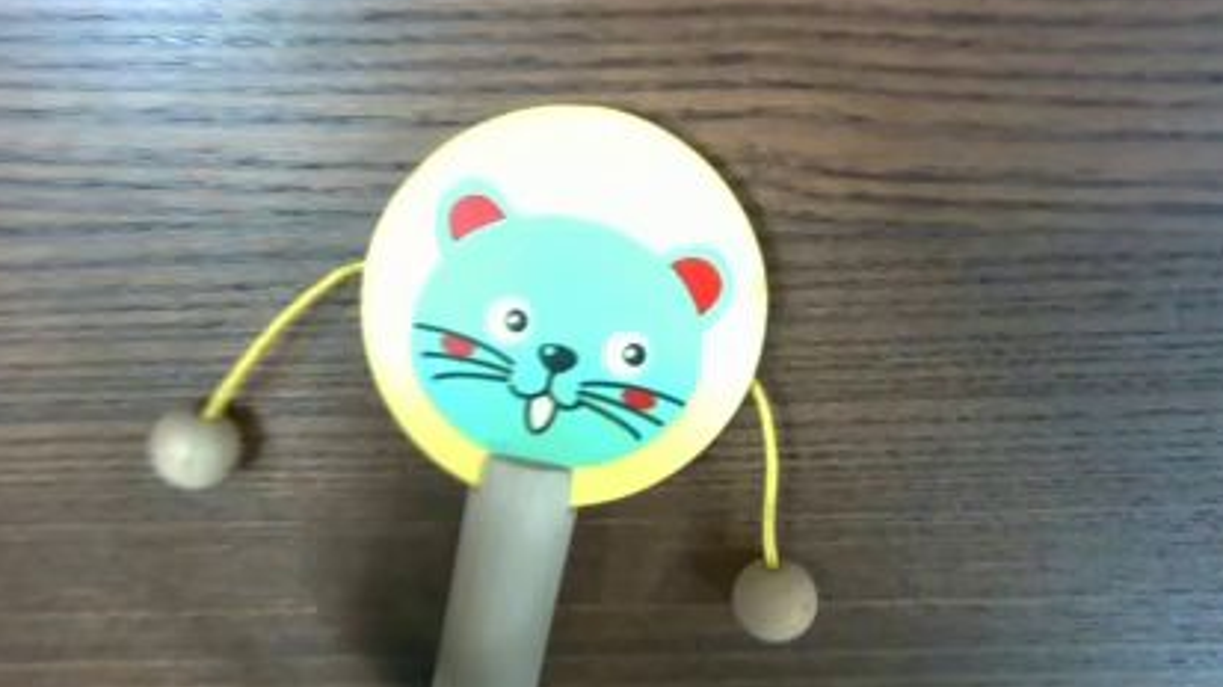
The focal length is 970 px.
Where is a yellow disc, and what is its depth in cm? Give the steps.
Position in the image: (561, 282)
Endpoints: (367, 258), (758, 343)
Apparent span = √((758 - 367)² + (343 - 258)²) = 400 px
Physical span ≈ 5.0 cm
Distance = focal length × physical span / apparent span = 970 × 5.0 / 400 = 12.1 cm
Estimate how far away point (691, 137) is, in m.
0.12
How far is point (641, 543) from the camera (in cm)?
14.3
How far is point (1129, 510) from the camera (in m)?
0.13
